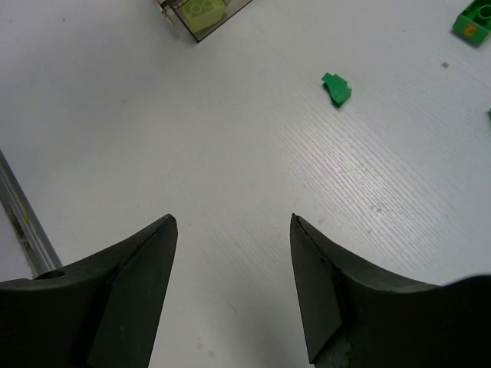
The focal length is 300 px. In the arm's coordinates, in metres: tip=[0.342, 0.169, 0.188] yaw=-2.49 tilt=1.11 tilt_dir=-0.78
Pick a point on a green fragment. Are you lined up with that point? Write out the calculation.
Green fragment: pixel (336, 86)
Where the gripper would land if it went straight down: (286, 237)
Error right in the image ~ 0.059 m
Error up in the image ~ 0.153 m
Image right, in the arm's axes = (cos(yaw), sin(yaw)) = (cos(-2.49), sin(-2.49)) = (-0.795, -0.606)
Image up, in the arm's axes = (-sin(yaw), cos(yaw)) = (0.606, -0.795)
Move = error right * image right + error up * image up = 0.059 * (-0.795, -0.606) + 0.153 * (0.606, -0.795) = (0.046, -0.157) m
New position = tip + move = (0.342, 0.169) + (0.046, -0.157) = (0.388, 0.012) m
Length of the move = sqrt(0.046**2 + (-0.157)**2) = 0.164 m
Lined up (within 0.02 m)? 0.164 >= 0.02, so no
